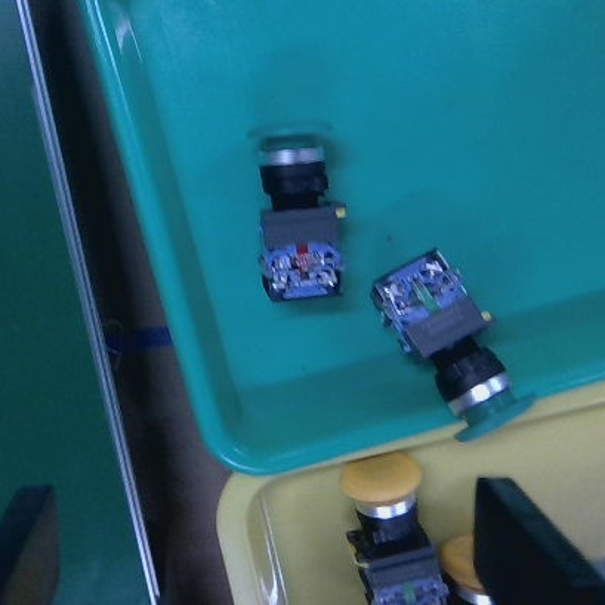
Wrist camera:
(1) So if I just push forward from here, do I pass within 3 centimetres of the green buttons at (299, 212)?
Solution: Nope.
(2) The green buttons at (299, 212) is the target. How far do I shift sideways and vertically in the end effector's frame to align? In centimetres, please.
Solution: 2.7 centimetres right, 5.8 centimetres up.
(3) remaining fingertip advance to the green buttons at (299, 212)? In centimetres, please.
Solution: ~14.8 centimetres.
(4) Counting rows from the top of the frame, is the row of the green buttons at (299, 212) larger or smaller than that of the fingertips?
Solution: Smaller.
